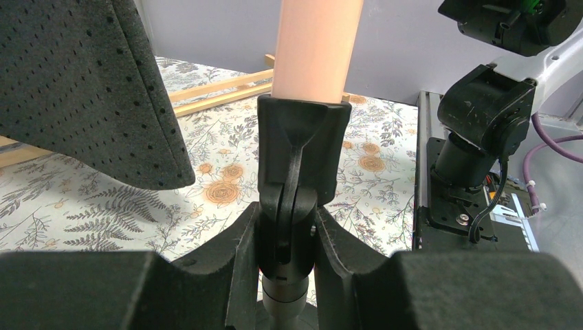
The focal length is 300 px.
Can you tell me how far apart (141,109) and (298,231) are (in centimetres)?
20.2

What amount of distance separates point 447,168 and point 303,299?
31.8 centimetres

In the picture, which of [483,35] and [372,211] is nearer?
[483,35]

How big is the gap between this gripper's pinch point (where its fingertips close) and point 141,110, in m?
0.174

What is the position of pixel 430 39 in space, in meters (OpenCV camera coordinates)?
(0.281, -0.264, 0.600)

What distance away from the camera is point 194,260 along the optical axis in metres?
0.074

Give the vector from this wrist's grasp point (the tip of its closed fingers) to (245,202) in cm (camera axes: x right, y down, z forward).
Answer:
(-5.6, 2.3, 21.6)

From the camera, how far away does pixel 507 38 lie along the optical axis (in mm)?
248

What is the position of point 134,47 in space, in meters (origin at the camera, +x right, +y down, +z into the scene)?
(-0.121, -0.092, 0.223)

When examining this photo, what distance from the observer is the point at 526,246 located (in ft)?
1.083

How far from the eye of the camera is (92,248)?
0.301 metres

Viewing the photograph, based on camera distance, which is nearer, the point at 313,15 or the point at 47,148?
the point at 313,15

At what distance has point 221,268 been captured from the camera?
6.3cm

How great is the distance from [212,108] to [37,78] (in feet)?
0.849

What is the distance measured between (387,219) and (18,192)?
0.448 metres

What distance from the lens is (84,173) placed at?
0.387 meters

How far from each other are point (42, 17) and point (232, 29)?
504mm

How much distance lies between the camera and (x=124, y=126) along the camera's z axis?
0.850 ft

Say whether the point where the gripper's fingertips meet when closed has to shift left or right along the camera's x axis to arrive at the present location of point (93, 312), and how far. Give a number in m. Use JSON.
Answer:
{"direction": "left", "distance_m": 0.018}

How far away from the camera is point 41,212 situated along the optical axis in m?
0.333

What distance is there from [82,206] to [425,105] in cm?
60.7

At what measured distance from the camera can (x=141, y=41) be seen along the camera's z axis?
226 mm

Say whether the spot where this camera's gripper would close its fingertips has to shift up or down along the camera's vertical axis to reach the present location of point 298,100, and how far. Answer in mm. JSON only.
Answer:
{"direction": "up", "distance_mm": 46}

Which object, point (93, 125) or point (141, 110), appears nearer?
point (141, 110)

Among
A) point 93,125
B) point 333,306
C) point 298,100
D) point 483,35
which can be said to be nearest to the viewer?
point 333,306

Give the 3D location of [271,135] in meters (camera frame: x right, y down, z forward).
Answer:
(-0.009, -0.014, 0.126)

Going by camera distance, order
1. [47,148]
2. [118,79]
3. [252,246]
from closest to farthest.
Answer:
[252,246] → [118,79] → [47,148]
